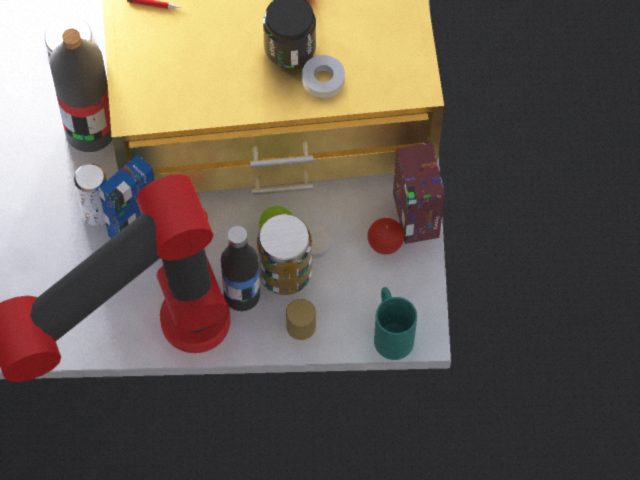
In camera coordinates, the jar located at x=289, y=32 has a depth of 10.7 ft.
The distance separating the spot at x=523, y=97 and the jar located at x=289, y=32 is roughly 4.8 ft.
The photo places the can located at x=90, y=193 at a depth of 11.0 ft.
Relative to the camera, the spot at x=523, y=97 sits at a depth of 15.3 ft.
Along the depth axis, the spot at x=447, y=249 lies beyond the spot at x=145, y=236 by 4.9 ft.
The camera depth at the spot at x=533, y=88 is 15.3 ft.
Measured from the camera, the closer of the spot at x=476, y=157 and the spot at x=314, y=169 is the spot at x=314, y=169.
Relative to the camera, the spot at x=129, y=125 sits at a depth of 10.9 ft.
